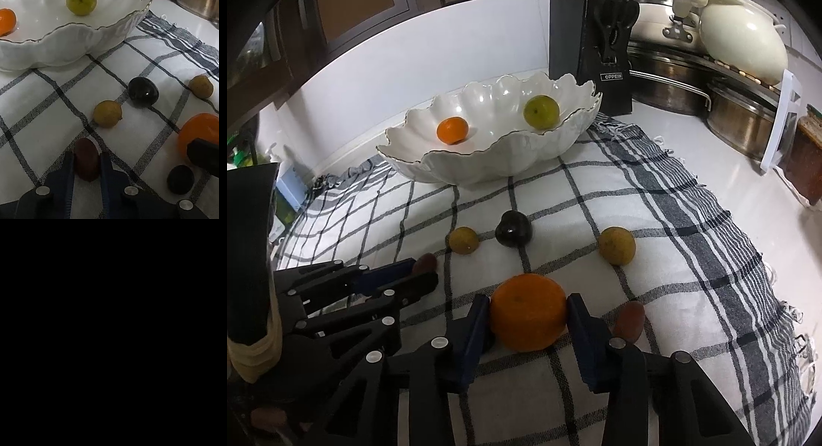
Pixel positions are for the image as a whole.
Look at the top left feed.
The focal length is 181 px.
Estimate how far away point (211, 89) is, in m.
0.162
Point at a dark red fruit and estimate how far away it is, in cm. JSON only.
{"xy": [87, 159], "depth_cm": 11.7}
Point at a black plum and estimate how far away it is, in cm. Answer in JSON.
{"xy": [142, 92], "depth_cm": 15.0}
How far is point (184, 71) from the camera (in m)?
0.199
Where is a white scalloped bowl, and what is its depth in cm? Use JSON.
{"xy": [59, 38], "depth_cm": 12.1}
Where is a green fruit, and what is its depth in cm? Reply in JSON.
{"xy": [81, 1], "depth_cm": 23.5}
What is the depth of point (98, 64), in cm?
19.8
